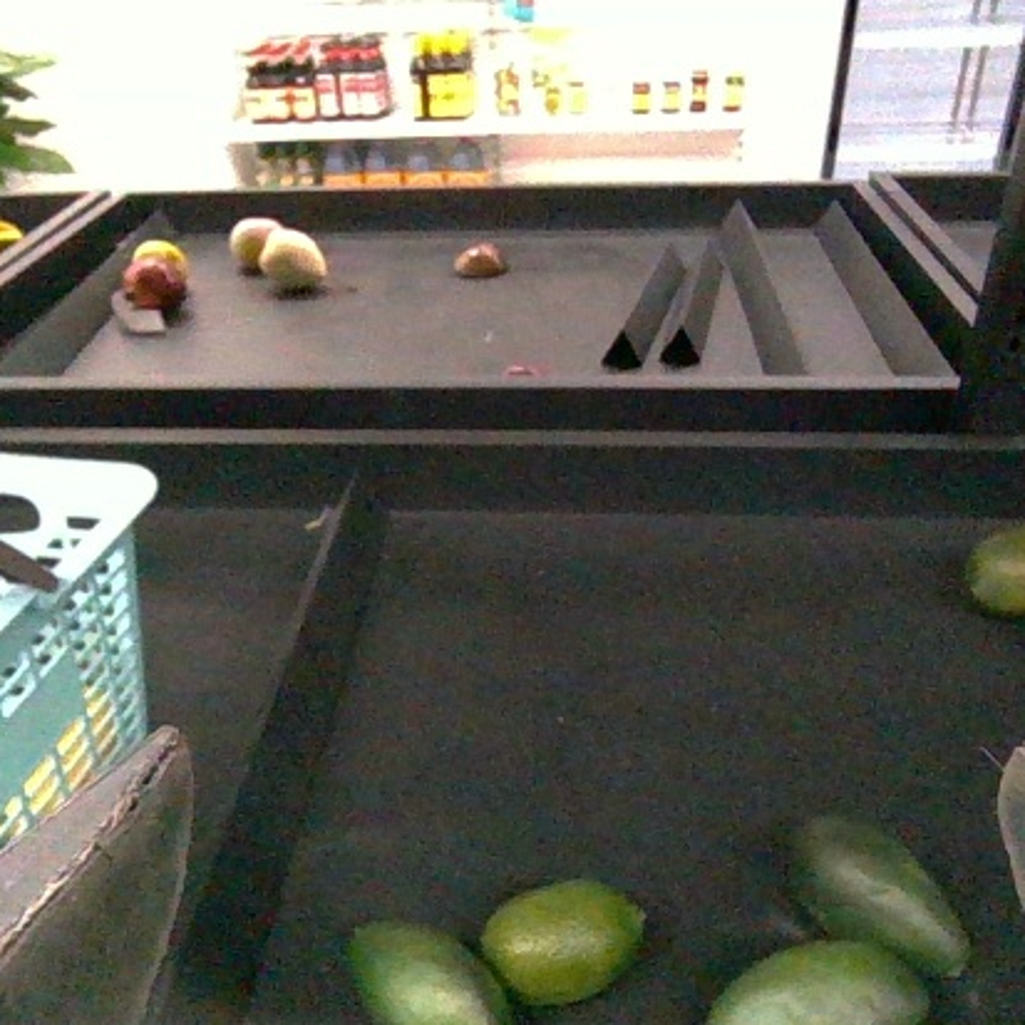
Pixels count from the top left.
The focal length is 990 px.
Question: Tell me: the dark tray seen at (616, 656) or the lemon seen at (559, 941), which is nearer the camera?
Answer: It's the lemon.

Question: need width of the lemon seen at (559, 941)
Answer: I'd say 7.4 centimeters.

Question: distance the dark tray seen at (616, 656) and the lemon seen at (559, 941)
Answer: Estimated: 27.7 centimeters.

